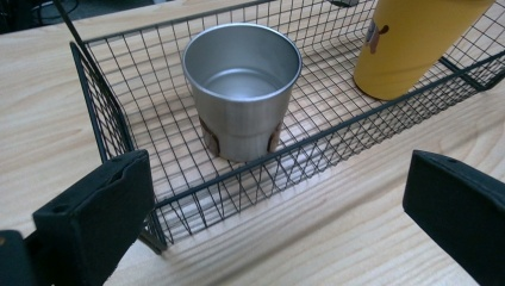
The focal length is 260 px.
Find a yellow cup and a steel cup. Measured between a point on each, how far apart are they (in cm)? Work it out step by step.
Yellow cup: pixel (411, 45), depth: about 20.9 cm
Steel cup: pixel (241, 89), depth: about 23.9 cm
Difference in the image plane: about 14.3 cm
Depth difference = 23.9 - 20.9 = 3.0 cm
Straight-line distance = sqrt(difference in the image plane^2 + depth difference^2) = sqrt(14.3^2 + 3.0^2) = 14.6 cm
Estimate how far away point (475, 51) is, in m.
0.325
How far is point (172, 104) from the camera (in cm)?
25.4
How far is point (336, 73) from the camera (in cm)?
28.9
